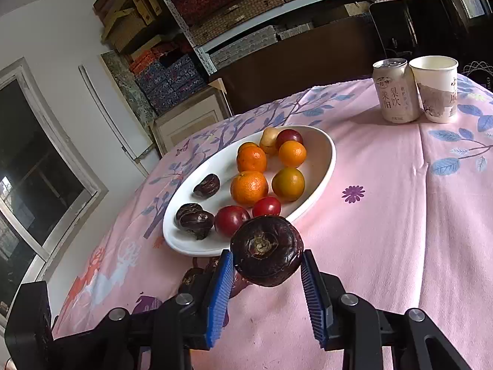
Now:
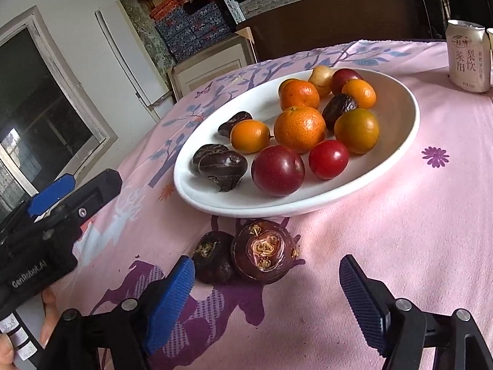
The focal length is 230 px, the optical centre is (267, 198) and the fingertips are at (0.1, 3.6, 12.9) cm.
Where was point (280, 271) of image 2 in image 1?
[235, 289]
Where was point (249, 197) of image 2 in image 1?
[217, 242]
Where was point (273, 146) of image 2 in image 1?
[228, 206]
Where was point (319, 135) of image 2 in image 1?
[261, 192]
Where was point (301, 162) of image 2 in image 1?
[247, 215]
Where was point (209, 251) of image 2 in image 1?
[190, 281]
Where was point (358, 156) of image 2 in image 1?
[290, 203]
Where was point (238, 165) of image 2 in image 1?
[207, 220]
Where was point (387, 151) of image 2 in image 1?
[308, 197]
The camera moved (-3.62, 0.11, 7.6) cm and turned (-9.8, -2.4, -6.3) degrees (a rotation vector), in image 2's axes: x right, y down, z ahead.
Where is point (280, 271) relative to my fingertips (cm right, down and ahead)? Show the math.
In image 1: (235, 289)
Lens distortion: too large to triangulate
Depth ≈ 13.3 cm
Right of the camera ≈ 0.7 cm
Down from the camera ≈ 4.4 cm
From the fingertips = (right, down, depth) − fingertips = (0.7, 4.4, 13.3) − (0.1, 3.6, 12.9) = (0.6, 0.8, 0.4) cm
Between the fingers? yes
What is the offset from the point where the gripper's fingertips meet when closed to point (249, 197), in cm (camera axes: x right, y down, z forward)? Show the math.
In image 1: (217, 242)
Lens distortion: too large to triangulate
Depth ≈ 19.4 cm
Right of the camera = (x − centre x) × depth / focal length = (249 − 267) × 19.4 / 230 = -1.5 cm
Down from the camera = (y − centre y) × depth / focal length = (197 − 198) × 19.4 / 230 = -0.1 cm
From the fingertips = (right, down, depth) − fingertips = (-1.5, -0.1, 19.4) − (0.1, 3.6, 12.9) = (-1.6, -3.7, 6.5) cm
Between the fingers? no
